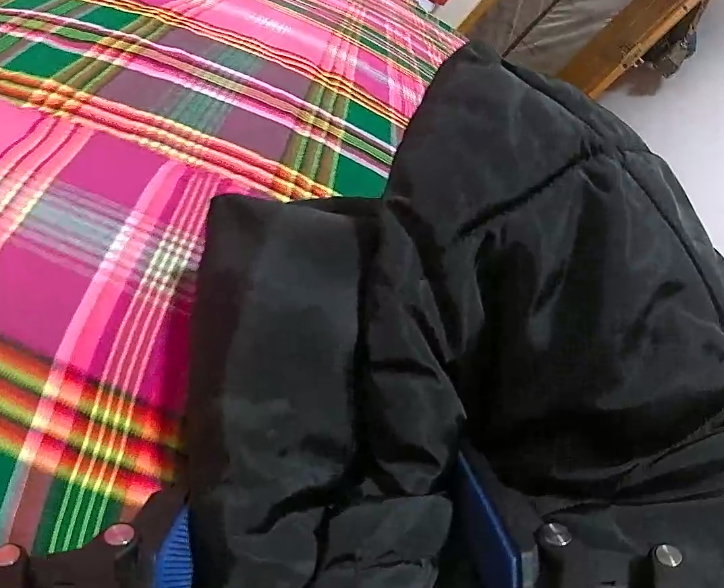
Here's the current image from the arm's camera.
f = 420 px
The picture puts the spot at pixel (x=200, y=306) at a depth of 9.8 centimetres.
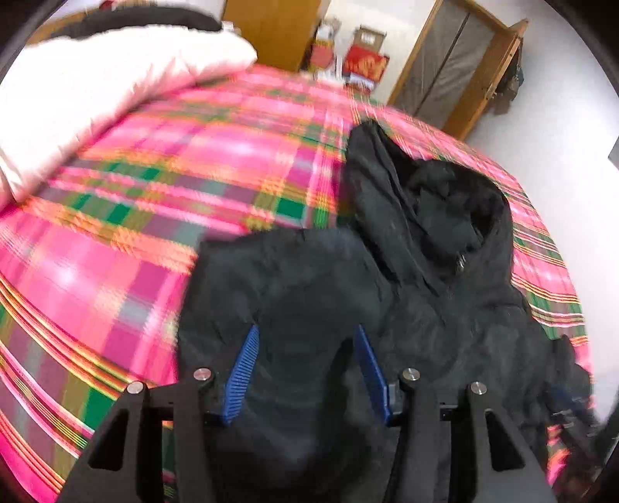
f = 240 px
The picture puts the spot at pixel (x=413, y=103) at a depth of 209.2 centimetres.
